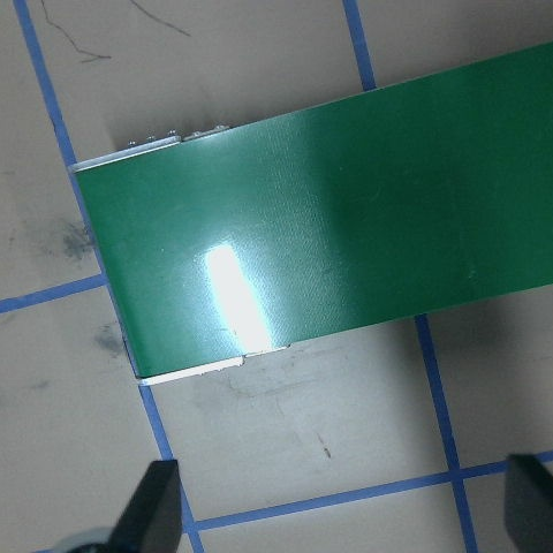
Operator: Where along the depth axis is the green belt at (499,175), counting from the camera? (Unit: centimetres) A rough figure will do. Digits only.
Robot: 35
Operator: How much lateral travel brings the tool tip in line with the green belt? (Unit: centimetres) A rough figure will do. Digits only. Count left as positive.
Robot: -12
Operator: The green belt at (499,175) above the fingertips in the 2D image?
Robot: yes
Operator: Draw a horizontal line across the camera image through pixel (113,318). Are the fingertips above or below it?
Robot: below
